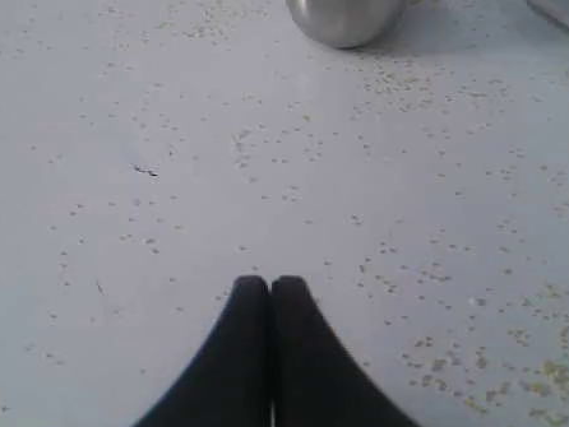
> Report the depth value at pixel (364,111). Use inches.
13.1 inches
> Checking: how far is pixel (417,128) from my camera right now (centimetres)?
32.1 centimetres
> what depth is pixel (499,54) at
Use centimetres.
35.6 centimetres
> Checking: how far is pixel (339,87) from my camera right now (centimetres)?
34.5 centimetres
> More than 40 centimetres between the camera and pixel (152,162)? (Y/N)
N
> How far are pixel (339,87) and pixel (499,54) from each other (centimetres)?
9.4 centimetres
